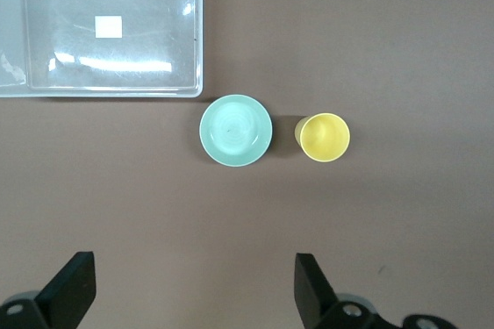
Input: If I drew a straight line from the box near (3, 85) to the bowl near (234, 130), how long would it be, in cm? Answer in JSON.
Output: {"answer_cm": 37.7}
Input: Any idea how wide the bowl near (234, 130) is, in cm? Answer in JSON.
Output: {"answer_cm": 12.3}
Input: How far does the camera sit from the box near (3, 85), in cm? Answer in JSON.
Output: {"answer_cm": 52.1}
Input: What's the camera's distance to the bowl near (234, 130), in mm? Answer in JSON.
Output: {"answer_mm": 602}
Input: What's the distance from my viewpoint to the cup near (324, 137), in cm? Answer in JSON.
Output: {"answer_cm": 57.3}
